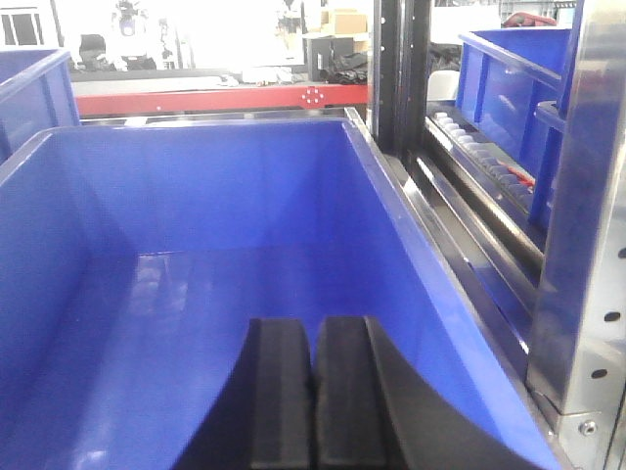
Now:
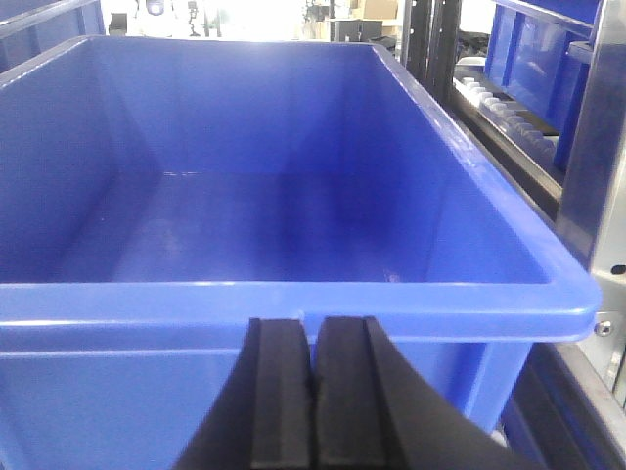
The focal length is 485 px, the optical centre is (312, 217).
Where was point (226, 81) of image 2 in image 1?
[198, 163]
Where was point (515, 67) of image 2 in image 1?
[486, 102]
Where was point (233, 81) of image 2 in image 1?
[205, 162]
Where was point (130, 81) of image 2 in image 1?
[100, 170]
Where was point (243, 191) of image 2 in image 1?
[222, 271]
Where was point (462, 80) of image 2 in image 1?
[434, 116]
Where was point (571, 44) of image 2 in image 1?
[538, 105]
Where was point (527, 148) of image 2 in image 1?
[503, 199]
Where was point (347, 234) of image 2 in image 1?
hidden
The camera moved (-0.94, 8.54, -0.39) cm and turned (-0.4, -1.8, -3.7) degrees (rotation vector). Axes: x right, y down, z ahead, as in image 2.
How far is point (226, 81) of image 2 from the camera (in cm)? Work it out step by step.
Match in image 1: (198, 163)
Lens distortion: small
Without the rotation = (198, 163) rotated by (0.4, 1.8, 3.7) degrees = (218, 153)
Shift in y = 153 - 81 = 72 px
Pixels from centre = 153 - 217 = -64 px
Depth = (focal length * move down - pixels from centre * move ahead) / shift = (485 * 8.54 - (-64) * (-0.39)) / 72 = (4141.9 - 24.96) / 72 = 4116.94 / 72 = 57.2 cm
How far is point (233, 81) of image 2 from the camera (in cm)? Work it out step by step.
Match in image 1: (205, 162)
Lens distortion: small
Without the rotation = (205, 162) rotated by (0.4, 1.8, 3.7) degrees = (225, 153)
Shift in y = 153 - 81 = 72 px
Pixels from centre = 153 - 217 = -64 px
Depth = (focal length * move down - pixels from centre * move ahead) / shift = (485 * 8.54 - (-64) * (-0.39)) / 72 = (4141.9 - 24.96) / 72 = 4116.94 / 72 = 57.2 cm
